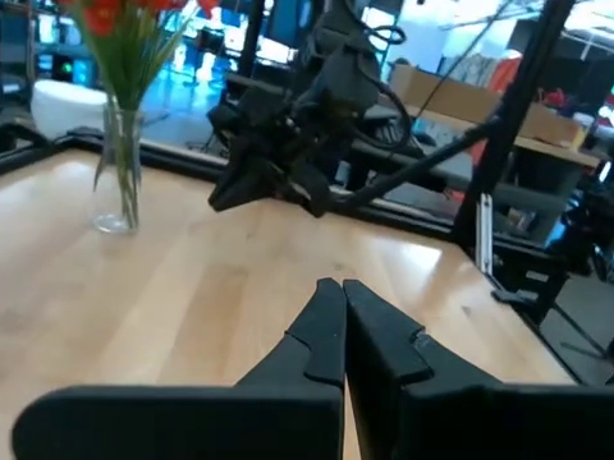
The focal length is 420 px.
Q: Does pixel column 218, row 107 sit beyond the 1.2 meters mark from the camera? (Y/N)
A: N.
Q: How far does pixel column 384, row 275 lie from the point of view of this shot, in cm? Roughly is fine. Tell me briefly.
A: Seen from the camera, pixel column 384, row 275 lies at a depth of 58 centimeters.
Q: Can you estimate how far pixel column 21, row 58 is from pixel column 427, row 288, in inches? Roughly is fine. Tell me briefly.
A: The real-world distance between pixel column 427, row 288 and pixel column 21, row 58 is approximately 167 inches.
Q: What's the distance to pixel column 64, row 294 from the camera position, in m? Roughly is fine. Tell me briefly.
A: Relative to the camera, pixel column 64, row 294 sits at a depth of 0.36 meters.
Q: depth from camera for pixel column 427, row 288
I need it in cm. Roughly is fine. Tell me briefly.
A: Pixel column 427, row 288 sits 58 centimeters from the camera.
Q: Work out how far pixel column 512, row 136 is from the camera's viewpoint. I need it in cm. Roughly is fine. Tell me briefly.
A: Pixel column 512, row 136 sits 71 centimeters from the camera.
